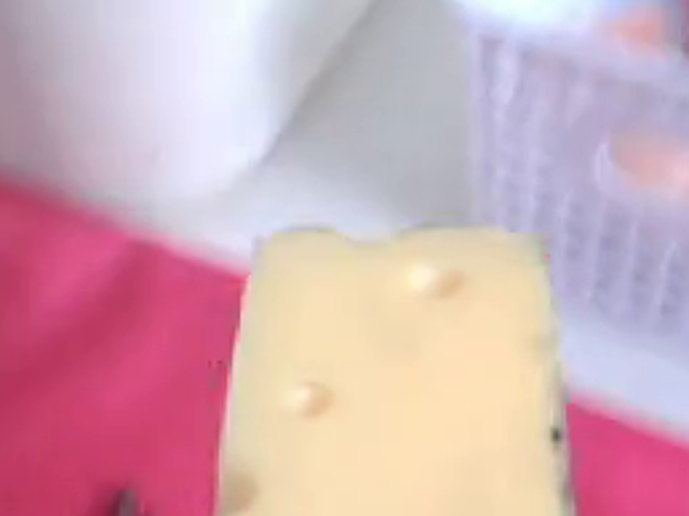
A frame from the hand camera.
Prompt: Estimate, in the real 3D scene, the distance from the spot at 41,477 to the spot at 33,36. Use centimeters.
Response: 10.6 cm

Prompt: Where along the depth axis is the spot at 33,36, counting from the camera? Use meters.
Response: 0.323 m

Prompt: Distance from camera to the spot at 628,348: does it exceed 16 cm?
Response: yep

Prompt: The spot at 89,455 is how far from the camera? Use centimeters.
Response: 32.0 cm

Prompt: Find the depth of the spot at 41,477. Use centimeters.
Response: 31.7 cm

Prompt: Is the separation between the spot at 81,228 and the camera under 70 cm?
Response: yep

